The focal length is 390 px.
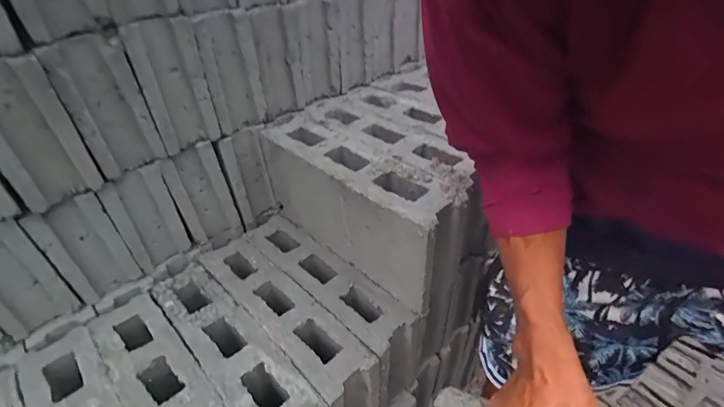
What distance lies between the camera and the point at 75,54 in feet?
1.626

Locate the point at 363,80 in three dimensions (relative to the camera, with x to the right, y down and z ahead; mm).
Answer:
(4, -288, 913)

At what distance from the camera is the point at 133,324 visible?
63.7cm

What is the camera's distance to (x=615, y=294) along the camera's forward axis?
499 millimetres

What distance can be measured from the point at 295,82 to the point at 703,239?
0.671m

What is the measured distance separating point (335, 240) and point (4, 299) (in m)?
0.504

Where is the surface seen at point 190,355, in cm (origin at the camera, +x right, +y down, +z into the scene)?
(-25.0, 22.1, 56.7)

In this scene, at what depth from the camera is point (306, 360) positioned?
1.833 ft

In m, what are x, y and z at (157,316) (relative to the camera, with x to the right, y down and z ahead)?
(-0.337, 0.186, 0.640)

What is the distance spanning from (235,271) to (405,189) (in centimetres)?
35.7

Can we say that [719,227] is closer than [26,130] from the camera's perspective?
Yes

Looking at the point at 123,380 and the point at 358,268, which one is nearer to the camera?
the point at 123,380

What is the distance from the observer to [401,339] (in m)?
0.620

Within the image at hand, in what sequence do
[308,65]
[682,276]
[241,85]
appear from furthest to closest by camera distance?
[308,65], [241,85], [682,276]

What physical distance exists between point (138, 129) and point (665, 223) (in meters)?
0.678

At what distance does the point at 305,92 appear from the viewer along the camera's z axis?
0.807 meters

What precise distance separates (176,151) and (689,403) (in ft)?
3.767

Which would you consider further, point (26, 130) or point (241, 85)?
point (241, 85)

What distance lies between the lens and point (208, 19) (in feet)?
1.993

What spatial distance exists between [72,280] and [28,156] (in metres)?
0.226

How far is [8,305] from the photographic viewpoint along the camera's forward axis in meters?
0.580

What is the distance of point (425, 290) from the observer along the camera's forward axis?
58.3 cm

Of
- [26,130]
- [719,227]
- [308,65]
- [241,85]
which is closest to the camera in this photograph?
[719,227]
